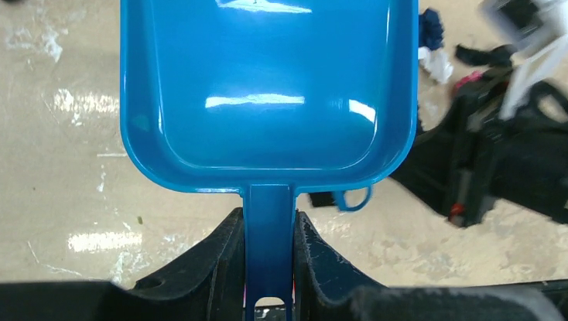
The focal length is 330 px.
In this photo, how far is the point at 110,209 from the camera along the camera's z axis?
12.54 inches

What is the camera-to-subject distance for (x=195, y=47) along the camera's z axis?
0.460 ft

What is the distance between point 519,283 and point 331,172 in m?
0.507

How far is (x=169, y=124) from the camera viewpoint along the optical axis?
0.143 m

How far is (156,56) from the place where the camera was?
0.140 m

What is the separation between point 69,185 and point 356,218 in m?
0.302

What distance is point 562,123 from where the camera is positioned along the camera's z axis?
0.197m

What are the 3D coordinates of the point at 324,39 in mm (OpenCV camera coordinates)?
(18, -52, 143)

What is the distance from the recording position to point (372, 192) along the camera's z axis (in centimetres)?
39.9

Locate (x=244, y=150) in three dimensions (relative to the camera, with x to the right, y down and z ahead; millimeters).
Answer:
(-17, -4, 146)

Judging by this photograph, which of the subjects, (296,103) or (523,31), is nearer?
(296,103)

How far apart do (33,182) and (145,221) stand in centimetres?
10.1

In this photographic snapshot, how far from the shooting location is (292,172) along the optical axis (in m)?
0.145

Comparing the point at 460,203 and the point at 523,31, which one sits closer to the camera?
the point at 523,31

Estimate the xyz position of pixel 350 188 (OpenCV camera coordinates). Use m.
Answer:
(0.026, 0.011, 0.130)

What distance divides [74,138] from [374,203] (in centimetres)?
32.6

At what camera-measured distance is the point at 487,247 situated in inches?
18.16

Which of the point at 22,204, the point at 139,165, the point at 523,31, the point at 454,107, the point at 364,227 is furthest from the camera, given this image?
the point at 364,227

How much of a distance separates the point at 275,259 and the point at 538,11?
0.175 metres

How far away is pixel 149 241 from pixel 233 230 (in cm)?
25.3

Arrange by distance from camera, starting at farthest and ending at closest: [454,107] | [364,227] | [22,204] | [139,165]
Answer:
1. [364,227]
2. [22,204]
3. [454,107]
4. [139,165]

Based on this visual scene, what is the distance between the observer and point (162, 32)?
13.9 centimetres
